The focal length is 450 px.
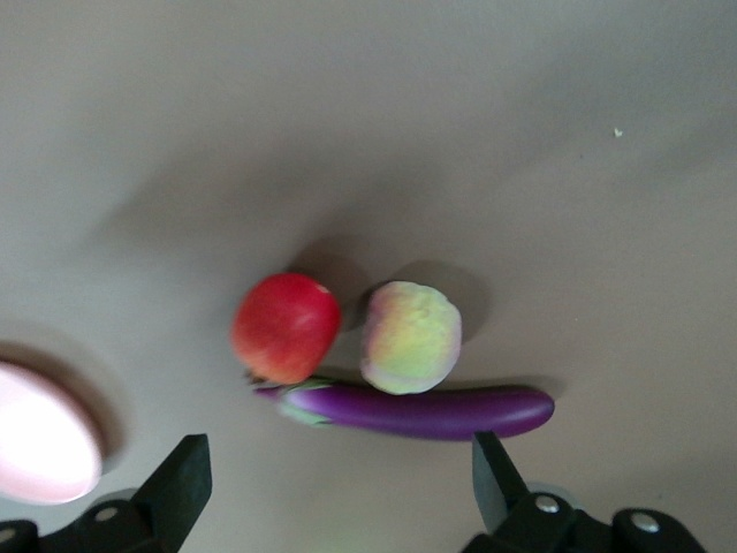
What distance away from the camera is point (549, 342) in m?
0.341

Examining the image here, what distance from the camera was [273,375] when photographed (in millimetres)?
297

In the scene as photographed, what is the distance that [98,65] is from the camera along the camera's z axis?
0.955 ft

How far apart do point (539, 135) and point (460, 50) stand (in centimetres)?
7.1

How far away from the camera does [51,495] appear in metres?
0.444

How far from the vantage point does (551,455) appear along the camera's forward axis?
392 millimetres

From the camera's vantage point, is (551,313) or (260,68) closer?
(260,68)

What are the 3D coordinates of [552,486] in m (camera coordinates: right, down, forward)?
(0.167, 0.192, 0.408)

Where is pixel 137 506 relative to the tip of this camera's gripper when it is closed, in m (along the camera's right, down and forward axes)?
(-0.048, -0.003, -0.053)

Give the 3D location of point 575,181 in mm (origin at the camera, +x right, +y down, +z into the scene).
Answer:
(131, -62, 284)

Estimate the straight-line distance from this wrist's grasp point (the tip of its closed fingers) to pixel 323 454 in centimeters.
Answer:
29.0

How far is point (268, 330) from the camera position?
0.289m

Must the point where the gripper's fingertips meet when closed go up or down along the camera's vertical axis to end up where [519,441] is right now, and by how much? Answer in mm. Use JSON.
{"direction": "down", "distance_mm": 84}

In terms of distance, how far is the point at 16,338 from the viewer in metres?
0.414

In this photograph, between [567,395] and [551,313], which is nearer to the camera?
[551,313]

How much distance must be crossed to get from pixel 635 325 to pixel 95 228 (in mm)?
418

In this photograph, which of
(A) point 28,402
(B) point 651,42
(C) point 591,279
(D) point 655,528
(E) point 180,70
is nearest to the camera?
(D) point 655,528

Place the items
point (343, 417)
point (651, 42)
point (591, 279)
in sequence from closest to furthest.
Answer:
1. point (651, 42)
2. point (591, 279)
3. point (343, 417)

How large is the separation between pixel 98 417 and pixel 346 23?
436mm

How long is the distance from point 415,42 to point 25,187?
310 millimetres

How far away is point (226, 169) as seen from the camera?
31.1 cm

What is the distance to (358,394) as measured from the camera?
1.185ft

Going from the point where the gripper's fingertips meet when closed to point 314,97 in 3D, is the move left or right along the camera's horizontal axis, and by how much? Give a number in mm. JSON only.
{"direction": "left", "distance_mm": 25}

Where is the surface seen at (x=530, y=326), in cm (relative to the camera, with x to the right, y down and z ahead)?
(12.0, 3.7, 33.7)

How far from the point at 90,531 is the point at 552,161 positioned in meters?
0.285

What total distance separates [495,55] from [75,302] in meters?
0.385

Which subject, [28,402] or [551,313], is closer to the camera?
[551,313]
